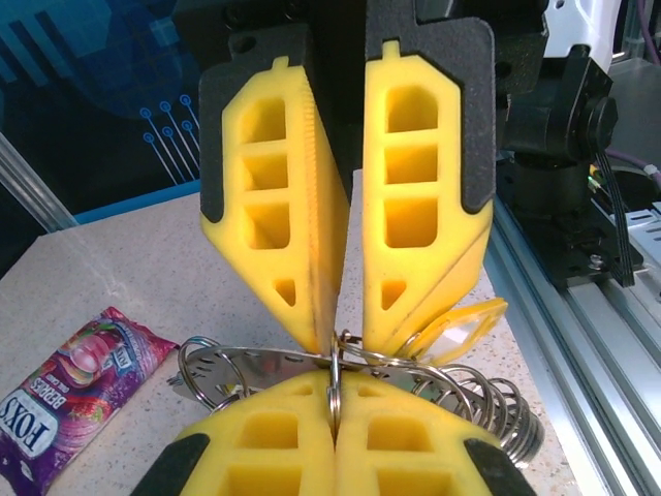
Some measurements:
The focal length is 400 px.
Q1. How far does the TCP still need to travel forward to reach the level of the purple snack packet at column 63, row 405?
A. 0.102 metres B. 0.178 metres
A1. B. 0.178 metres

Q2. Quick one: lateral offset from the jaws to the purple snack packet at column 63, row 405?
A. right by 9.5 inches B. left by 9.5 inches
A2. B. left by 9.5 inches

